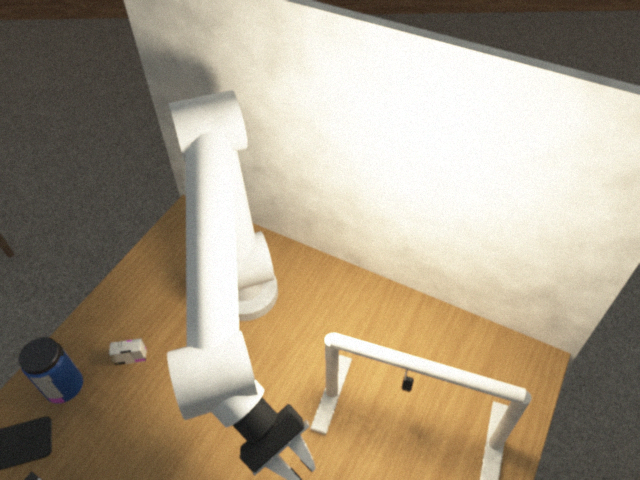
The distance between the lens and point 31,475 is 85.8 centimeters.
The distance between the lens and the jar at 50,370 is 103.4 centimeters.
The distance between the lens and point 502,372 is 114.6 centimeters.
